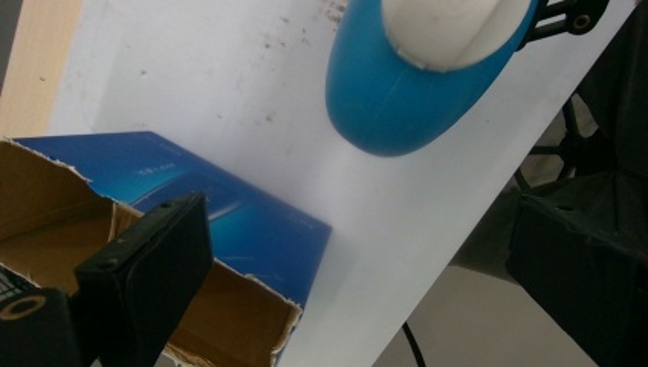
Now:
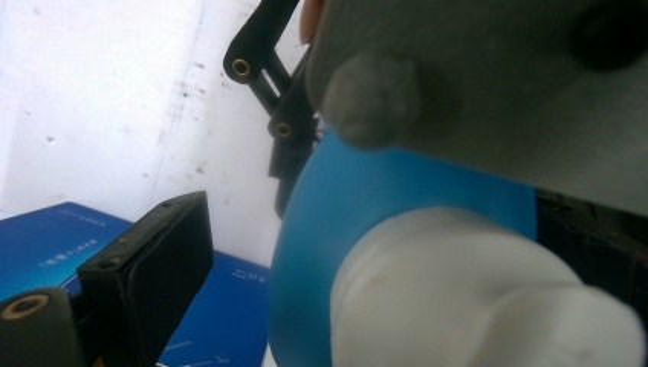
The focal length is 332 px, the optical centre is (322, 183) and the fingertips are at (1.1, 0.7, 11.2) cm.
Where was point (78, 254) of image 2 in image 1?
[161, 172]
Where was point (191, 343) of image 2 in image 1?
[253, 258]
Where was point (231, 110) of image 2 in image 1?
[306, 66]
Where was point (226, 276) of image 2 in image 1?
[281, 218]
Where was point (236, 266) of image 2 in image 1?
[290, 211]
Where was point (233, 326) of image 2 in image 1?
[286, 255]
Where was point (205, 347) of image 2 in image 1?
[264, 263]
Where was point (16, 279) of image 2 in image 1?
[114, 180]
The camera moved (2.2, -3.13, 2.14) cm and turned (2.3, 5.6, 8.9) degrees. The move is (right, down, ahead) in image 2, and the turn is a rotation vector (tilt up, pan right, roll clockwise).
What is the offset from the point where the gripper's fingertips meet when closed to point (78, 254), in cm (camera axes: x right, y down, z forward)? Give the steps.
Same point in image 1: (161, 172)
Lens distortion: small
With the camera's turn undone = (161, 172) rotated by (-2.3, -5.6, -8.9) degrees = (120, 214)
Shift in x = 120 - 78 = 42 px
Pixels from centre = 120 - 322 = -202 px
Depth = (focal length * move right - pixels from centre * move ahead) / shift = (332 * 2.2 - (-202) * 2.14) / 42 = (730.4 - (-432.28)) / 42 = 1162.68 / 42 = 27.7 cm
Right of the camera: about -20.6 cm
Down from the camera: about 6.0 cm
Offset = (right, down, depth) - fingertips = (-20.6, 6.0, 27.7) - (1.1, 0.7, 11.2) = (-21.7, 5.3, 16.5) cm
Between the fingers? no
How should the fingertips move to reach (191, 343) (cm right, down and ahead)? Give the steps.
Same point in image 1: (253, 258)
Lens distortion: small
With the camera's turn undone = (253, 258) rotated by (-2.3, -5.6, -8.9) degrees = (232, 287)
Shift in y = 287 - 343 = -56 px
Pixels from centre = 287 - 183 = 104 px
Depth = (focal length * move down - pixels from centre * move ahead) / shift = (332 * (-3.13) - 104 * 2.14) / (-56) = (-1039.16 - 222.56) / (-56) = -1261.72 / (-56) = 22.5 cm
Right of the camera = (x - centre x) * depth / focal length = (191 - 322) * 22.5 / 332 = -8.9 cm
Down from the camera = (y - centre y) * depth / focal length = (343 - 183) * 22.5 / 332 = 10.8 cm
Offset = (right, down, depth) - fingertips = (-8.9, 10.8, 22.5) - (1.1, 0.7, 11.2) = (-10.0, 10.1, 11.3) cm
Between the fingers? no
